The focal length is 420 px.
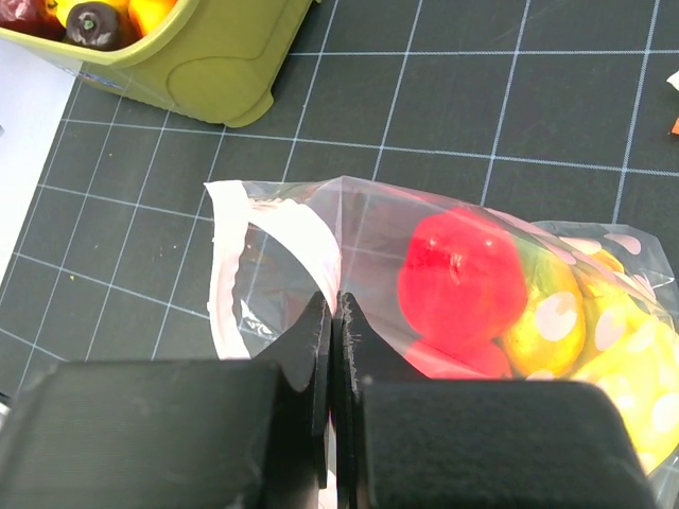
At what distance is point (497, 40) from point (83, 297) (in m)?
0.570

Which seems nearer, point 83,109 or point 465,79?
point 465,79

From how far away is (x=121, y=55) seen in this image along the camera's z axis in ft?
1.115

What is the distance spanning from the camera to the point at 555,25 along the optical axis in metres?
0.381

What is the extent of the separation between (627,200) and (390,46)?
0.908ft

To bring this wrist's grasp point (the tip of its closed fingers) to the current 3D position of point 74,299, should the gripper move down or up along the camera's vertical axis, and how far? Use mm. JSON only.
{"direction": "down", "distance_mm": 42}

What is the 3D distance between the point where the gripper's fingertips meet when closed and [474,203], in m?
0.265

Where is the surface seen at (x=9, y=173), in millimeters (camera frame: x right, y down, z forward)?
(-498, -121, 616)

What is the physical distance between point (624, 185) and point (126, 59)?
0.421 meters

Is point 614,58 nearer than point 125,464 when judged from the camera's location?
No

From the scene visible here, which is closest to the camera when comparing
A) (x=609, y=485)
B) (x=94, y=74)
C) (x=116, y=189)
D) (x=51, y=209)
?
(x=609, y=485)

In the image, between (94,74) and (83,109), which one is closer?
(94,74)

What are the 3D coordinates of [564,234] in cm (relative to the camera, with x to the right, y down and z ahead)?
(18.3, -1.6, 33.7)

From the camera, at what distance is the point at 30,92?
0.626m

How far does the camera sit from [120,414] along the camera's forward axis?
0.032m

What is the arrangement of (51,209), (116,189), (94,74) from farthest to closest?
(51,209) → (116,189) → (94,74)

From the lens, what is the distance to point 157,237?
20.01 inches

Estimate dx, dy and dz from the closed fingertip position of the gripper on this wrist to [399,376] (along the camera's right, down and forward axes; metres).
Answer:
(0.014, 0.005, -0.072)

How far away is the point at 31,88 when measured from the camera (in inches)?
24.68

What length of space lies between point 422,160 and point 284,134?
164 mm

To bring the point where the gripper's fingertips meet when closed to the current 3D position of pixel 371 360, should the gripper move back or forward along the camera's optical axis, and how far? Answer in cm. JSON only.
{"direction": "back", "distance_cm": 6.2}

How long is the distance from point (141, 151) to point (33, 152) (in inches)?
8.48

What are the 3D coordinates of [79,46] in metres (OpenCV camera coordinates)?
(-0.256, -0.203, 0.402)

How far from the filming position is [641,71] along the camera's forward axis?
34.6 cm

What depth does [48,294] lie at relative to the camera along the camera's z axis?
22.11 inches

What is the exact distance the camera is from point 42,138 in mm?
631

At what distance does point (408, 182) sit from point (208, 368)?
0.383 metres
